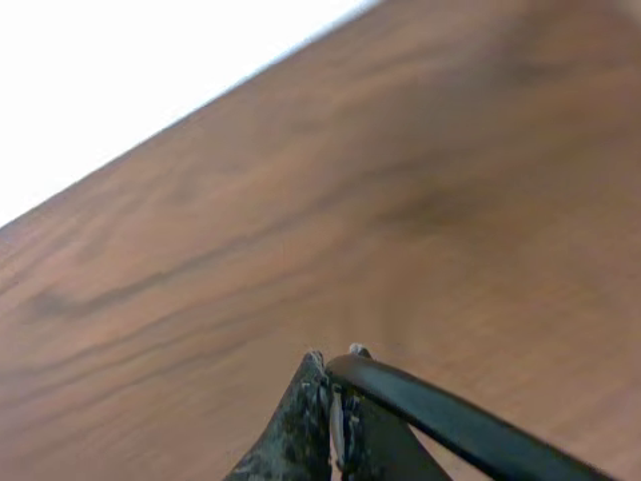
Q: Let me know whether the surface at (590,239) is farther from the camera than 300 mm.
A: No.
Q: Compare the depth of the surface at (212,384) and the surface at (2,357); which is closer to the camera?
A: The surface at (212,384) is nearer the lens.
Q: Depth estimate for the surface at (521,389), please.
A: Its depth is about 197 mm.
Q: Please verify whether the lens is less than 80 mm from the surface at (297,437).
A: Yes.
